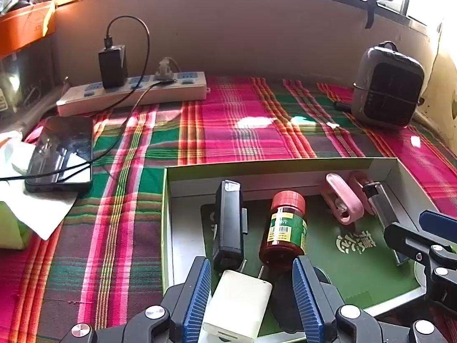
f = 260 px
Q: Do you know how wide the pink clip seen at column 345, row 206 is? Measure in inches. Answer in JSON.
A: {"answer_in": 1.0}
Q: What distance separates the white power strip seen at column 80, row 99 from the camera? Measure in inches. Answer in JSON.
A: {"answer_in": 12.5}
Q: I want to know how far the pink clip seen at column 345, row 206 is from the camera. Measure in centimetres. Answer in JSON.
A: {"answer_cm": 20.9}
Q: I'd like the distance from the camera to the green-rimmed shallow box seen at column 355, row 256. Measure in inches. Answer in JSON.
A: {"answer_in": 7.7}
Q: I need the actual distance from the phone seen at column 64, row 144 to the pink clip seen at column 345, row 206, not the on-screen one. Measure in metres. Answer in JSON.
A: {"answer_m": 0.309}
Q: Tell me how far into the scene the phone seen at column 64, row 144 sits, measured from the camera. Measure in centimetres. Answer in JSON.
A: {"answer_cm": 23.8}
